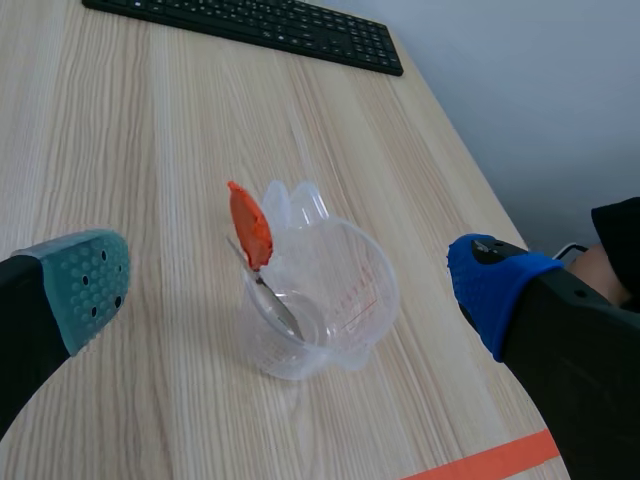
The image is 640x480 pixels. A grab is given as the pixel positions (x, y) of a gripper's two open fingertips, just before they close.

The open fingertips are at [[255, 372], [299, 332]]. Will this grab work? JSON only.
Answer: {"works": true}

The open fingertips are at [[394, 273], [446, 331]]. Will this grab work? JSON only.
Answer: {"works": false, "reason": "misses"}

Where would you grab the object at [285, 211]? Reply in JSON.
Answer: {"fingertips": [[231, 266], [351, 215]]}

